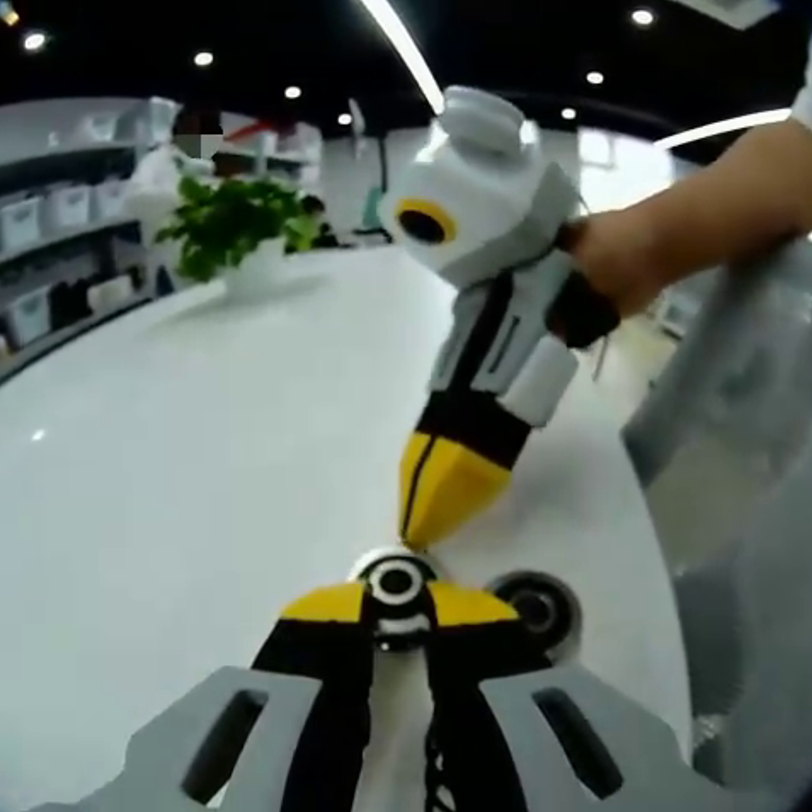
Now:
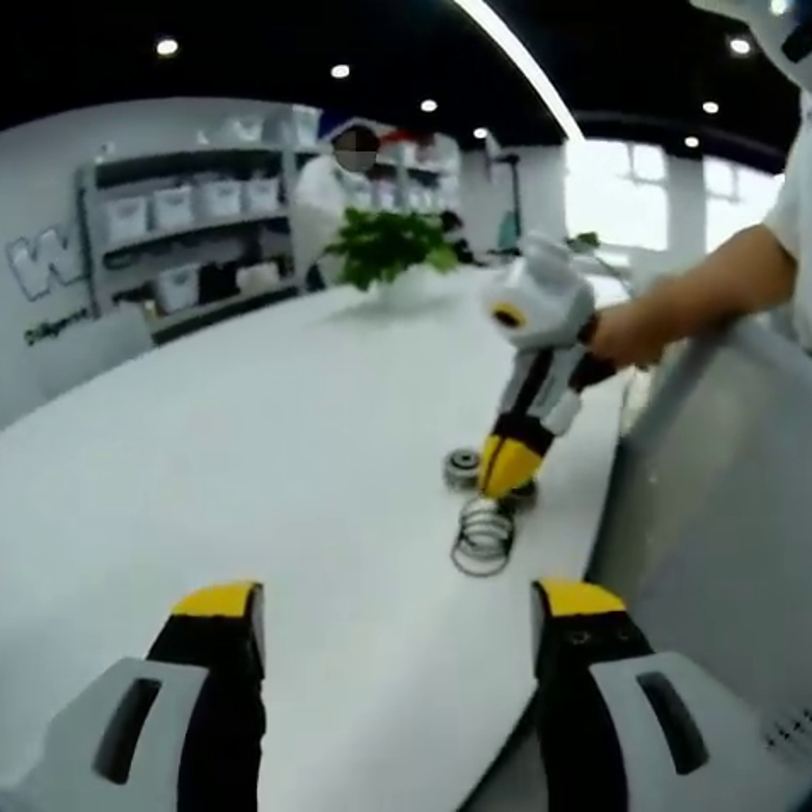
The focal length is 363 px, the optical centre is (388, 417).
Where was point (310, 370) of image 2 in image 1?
[125, 398]
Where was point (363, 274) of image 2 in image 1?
[204, 261]
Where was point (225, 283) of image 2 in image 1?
[77, 304]
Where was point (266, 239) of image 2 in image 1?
[119, 251]
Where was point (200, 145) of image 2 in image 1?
[49, 149]
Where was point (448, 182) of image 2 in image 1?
[310, 172]
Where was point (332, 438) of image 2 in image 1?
[132, 530]
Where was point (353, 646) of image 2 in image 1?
out of view
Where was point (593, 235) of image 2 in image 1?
hidden
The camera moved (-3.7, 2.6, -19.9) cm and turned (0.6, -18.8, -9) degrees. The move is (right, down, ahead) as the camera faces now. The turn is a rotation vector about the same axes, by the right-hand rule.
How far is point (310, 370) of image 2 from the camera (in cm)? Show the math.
In image 1: (125, 398)
Lens distortion: too large to triangulate
Estimated depth ≈ 61.6 cm
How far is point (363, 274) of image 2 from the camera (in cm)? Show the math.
In image 1: (204, 261)
Lens distortion: too large to triangulate
Estimated depth ≈ 90.8 cm
